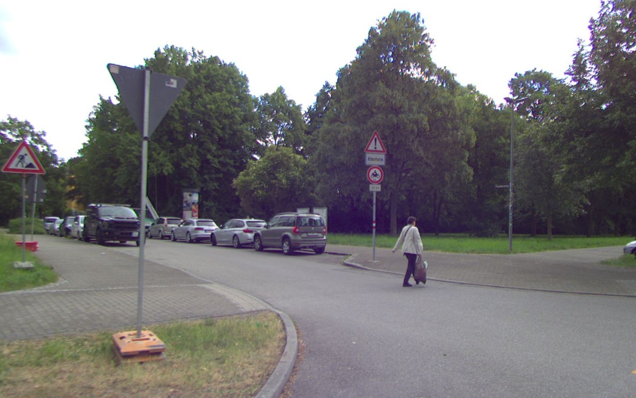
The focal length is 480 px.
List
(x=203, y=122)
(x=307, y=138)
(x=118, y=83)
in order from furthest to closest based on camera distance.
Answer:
(x=307, y=138) → (x=203, y=122) → (x=118, y=83)

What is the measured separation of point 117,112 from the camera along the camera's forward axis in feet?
173

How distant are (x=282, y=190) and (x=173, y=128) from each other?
50.7 feet

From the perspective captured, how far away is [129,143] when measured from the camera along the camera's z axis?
45724 millimetres

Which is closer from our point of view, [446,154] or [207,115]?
[446,154]

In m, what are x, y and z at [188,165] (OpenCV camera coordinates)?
(-12.46, -3.06, 46.51)

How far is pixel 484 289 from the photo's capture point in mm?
10585

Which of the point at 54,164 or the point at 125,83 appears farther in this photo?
the point at 54,164

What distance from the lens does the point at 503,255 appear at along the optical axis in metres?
17.3

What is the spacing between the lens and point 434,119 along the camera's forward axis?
112 feet

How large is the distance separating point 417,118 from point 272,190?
41.9ft

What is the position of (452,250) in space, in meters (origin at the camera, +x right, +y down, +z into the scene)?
(5.47, 1.98, 19.07)

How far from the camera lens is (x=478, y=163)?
137 ft

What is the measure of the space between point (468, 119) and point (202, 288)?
2919 cm

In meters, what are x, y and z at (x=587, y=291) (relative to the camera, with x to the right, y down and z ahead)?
(6.11, 2.02, 10.58)

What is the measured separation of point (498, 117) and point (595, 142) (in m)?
26.5

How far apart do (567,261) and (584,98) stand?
18.7ft

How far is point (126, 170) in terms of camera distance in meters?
45.6

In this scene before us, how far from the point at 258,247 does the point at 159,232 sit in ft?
50.3

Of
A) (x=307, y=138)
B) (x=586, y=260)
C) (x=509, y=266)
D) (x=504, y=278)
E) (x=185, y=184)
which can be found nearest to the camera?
(x=504, y=278)

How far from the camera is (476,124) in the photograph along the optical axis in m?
38.6

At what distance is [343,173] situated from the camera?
110 feet

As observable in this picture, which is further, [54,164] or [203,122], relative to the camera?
[203,122]
